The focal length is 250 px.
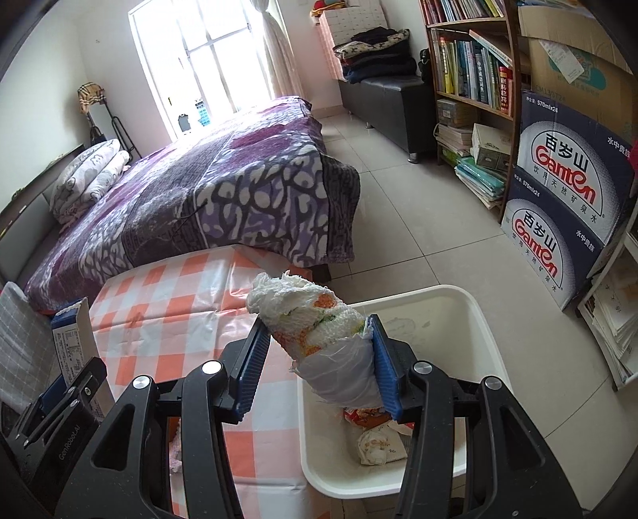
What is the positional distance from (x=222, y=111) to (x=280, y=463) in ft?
8.739

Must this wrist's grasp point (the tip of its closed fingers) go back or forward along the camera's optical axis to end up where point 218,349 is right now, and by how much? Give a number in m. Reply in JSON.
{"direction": "forward", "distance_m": 0.160}

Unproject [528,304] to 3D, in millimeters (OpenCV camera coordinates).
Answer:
(540, 113, 457)

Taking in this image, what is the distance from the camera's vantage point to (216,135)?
0.957 m

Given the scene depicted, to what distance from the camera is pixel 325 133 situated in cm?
167.6

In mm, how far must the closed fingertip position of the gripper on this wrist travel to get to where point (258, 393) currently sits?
171

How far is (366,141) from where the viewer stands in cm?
137.5

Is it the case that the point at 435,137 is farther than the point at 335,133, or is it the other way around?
the point at 335,133

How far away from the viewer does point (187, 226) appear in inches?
18.65

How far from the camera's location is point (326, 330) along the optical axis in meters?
0.096

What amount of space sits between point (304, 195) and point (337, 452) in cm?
43.7

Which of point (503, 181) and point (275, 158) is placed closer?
point (275, 158)

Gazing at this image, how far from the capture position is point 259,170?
0.456 m

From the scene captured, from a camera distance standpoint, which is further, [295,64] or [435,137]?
[295,64]

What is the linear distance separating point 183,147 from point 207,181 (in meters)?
0.865

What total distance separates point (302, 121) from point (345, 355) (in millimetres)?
769

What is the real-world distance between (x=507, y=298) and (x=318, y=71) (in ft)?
7.557

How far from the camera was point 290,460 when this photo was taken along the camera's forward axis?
7.12 inches

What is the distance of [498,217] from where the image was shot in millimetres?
687

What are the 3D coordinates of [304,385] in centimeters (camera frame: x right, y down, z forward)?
(-1.5, 13.1, 23.7)

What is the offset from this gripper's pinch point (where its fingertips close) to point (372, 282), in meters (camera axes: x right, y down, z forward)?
(0.140, 0.019, 0.509)

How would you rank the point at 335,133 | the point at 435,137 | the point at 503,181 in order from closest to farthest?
the point at 503,181
the point at 435,137
the point at 335,133

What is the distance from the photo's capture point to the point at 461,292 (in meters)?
0.264

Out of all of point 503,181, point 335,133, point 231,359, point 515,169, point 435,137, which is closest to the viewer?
point 231,359

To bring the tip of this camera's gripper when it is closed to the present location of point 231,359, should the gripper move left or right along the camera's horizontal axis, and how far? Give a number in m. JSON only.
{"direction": "left", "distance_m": 0.033}

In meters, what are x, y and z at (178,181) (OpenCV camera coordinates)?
(-0.379, -0.213, 0.558)

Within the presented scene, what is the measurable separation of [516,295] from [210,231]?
759 mm
